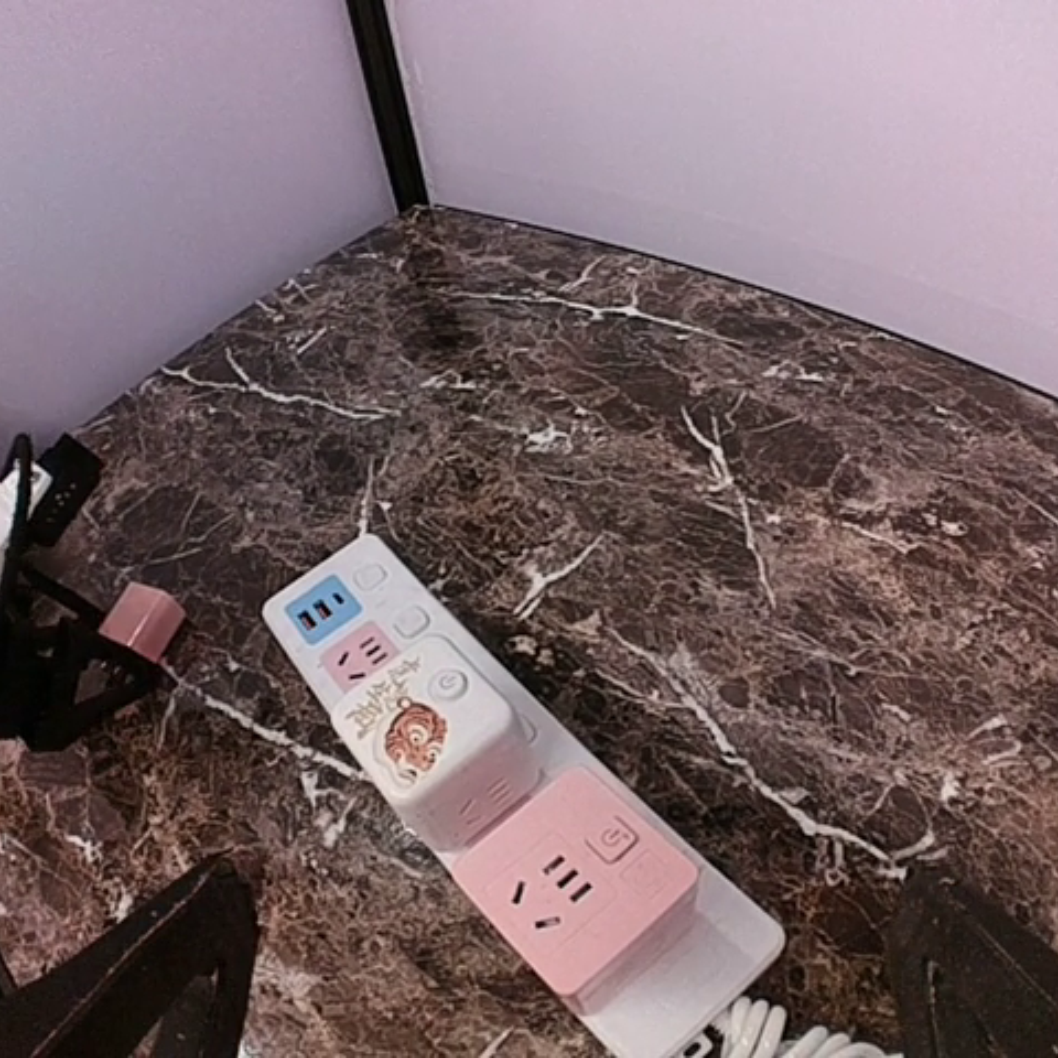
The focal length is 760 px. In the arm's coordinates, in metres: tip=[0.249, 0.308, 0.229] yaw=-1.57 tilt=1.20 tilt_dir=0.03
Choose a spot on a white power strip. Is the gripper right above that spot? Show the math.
White power strip: pixel (660, 1012)
Spot straight below the gripper: (626, 1033)
Gap right in the image ≈ 0.012 m
Gap up in the image ≈ 0.007 m
Image right, in the arm's axes = (cos(yaw), sin(yaw)) = (cos(-1.57), sin(-1.57)) = (0.001, -1.000)
Image up, in the arm's axes = (-sin(yaw), cos(yaw)) = (1.000, 0.001)
Move = gap right * image right + gap up * image up = 0.012 * (0.001, -1.000) + 0.007 * (1.000, 0.001) = (0.007, -0.012) m
Target = tip + move = (0.249, 0.308) + (0.007, -0.012) = (0.256, 0.296) m
Distance to move = sqrt(0.007^2 + (-0.012)^2) = 0.014 m
Lined up (within 0.02 m)? 0.014 < 0.02, so yes
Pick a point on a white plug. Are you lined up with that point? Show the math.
White plug: pixel (444, 748)
Spot straight below the gripper: (626, 1033)
Gap right in the image ≈ -0.059 m
Gap up in the image ≈ 0.093 m
Image right, in the arm's axes = (cos(yaw), sin(yaw)) = (cos(-1.57), sin(-1.57)) = (0.001, -1.000)
Image up, in the arm's axes = (-sin(yaw), cos(yaw)) = (1.000, 0.001)
Move = gap right * image right + gap up * image up = -0.059 * (0.001, -1.000) + 0.093 * (1.000, 0.001) = (0.093, 0.059) m
Target = tip + move = (0.249, 0.308) + (0.093, 0.059) = (0.342, 0.367) m
Distance to move = sqrt(0.093^2 + 0.059^2) = 0.110 m
Lined up (within 0.02 m)? 0.110 >= 0.02, so no
